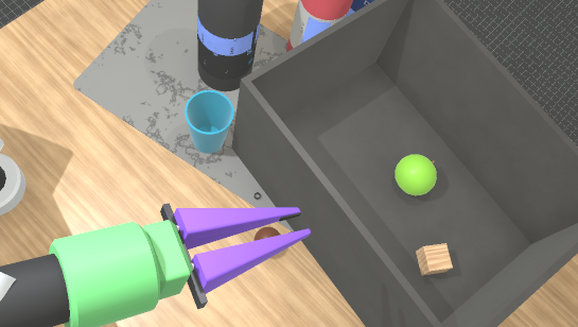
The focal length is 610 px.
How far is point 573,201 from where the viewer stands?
810mm

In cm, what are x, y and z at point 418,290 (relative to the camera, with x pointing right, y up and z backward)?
(18.9, -18.5, -89.1)

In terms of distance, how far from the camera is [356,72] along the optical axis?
3.279 feet

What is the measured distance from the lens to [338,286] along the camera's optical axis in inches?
34.02

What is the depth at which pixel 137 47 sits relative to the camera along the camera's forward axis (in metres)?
0.972

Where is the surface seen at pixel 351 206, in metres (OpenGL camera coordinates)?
(0.095, -0.065, -0.923)

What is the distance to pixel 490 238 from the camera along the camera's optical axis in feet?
3.071

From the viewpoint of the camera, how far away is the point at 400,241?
914mm

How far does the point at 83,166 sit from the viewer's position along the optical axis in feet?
2.925

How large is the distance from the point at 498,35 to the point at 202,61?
4.619 ft

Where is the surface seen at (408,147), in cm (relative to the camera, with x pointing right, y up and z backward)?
(19.3, 2.7, -97.2)

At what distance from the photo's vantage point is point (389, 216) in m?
0.926

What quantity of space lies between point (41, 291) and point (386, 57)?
71.1 cm

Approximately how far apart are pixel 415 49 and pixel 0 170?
2.011 ft

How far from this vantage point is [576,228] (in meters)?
0.795
